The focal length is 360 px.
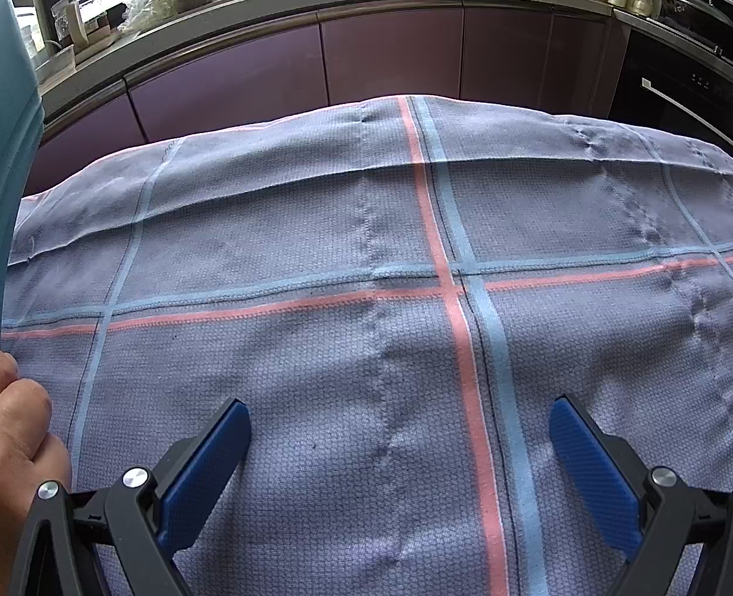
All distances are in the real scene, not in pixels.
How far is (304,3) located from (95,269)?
0.556m

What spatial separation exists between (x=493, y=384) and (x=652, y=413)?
66 millimetres

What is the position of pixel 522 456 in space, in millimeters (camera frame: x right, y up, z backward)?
(48, -50, -97)

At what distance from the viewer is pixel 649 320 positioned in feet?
0.385

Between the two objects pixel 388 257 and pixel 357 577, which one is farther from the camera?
pixel 388 257

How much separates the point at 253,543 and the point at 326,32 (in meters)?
0.690

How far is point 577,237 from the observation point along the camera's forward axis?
0.148 meters

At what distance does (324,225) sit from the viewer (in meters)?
0.164

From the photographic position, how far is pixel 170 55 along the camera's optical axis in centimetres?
41.3

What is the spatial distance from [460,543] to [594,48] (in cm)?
138.7

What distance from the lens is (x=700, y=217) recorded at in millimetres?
153

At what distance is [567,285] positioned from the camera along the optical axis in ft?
0.434

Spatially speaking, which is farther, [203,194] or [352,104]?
[352,104]

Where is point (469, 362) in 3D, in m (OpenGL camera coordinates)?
(0.034, -0.022, -0.117)

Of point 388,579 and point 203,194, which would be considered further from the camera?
point 203,194

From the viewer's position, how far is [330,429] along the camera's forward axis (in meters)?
0.109

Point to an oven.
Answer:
(720, 117)

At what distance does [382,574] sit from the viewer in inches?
3.20
